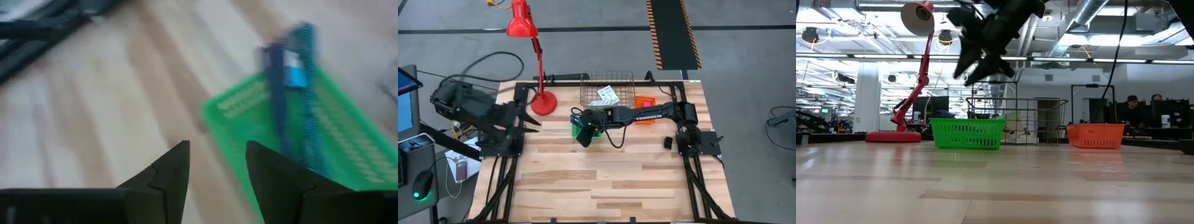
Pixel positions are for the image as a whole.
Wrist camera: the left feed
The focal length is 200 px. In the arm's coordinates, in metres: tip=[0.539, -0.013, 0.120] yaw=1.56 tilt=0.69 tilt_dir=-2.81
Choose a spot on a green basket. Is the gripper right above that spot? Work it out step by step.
Green basket: pixel (295, 142)
Going straight down, the gripper lands at: (233, 156)
Offset right in the image ≈ 0.055 m
Offset up in the image ≈ 0.015 m
Image right, in the arm's axes = (cos(yaw), sin(yaw)) = (cos(1.56), sin(1.56)) = (0.011, 1.000)
Image up, in the arm's axes = (-sin(yaw), cos(yaw)) = (-1.000, 0.011)
Move = offset right × image right + offset up × image up = 0.055 × (0.011, 1.000) + 0.015 × (-1.000, 0.011) = (-0.014, 0.055) m
Target = tip + move = (0.539, -0.013) + (-0.014, 0.055) = (0.525, 0.042) m
Distance to move = √((-0.014)² + 0.055²) = 0.057 m
Lined up (within 0.02 m)? 0.057 ≥ 0.02, so no
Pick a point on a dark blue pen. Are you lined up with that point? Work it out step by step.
Dark blue pen: pixel (275, 106)
Going straight down, the gripper lands at: (233, 156)
Offset right in the image ≈ 0.039 m
Offset up in the image ≈ 0.042 m
Image right, in the arm's axes = (cos(yaw), sin(yaw)) = (cos(1.56), sin(1.56)) = (0.011, 1.000)
Image up, in the arm's axes = (-sin(yaw), cos(yaw)) = (-1.000, 0.011)
Move = offset right × image right + offset up × image up = 0.039 × (0.011, 1.000) + 0.042 × (-1.000, 0.011) = (-0.042, 0.039) m
Target = tip + move = (0.539, -0.013) + (-0.042, 0.039) = (0.497, 0.026) m
Distance to move = √((-0.042)² + 0.039²) = 0.057 m
Lined up (within 0.02 m)? 0.057 ≥ 0.02, so no
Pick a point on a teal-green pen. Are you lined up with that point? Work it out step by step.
Teal-green pen: pixel (307, 93)
Going straight down, the gripper lands at: (233, 156)
Offset right in the image ≈ 0.066 m
Offset up in the image ≈ 0.053 m
Image right, in the arm's axes = (cos(yaw), sin(yaw)) = (cos(1.56), sin(1.56)) = (0.011, 1.000)
Image up, in the arm's axes = (-sin(yaw), cos(yaw)) = (-1.000, 0.011)
Move = offset right × image right + offset up × image up = 0.066 × (0.011, 1.000) + 0.053 × (-1.000, 0.011) = (-0.052, 0.067) m
Target = tip + move = (0.539, -0.013) + (-0.052, 0.067) = (0.487, 0.054) m
Distance to move = √((-0.052)² + 0.067²) = 0.085 m
Lined up (within 0.02 m)? 0.085 ≥ 0.02, so no
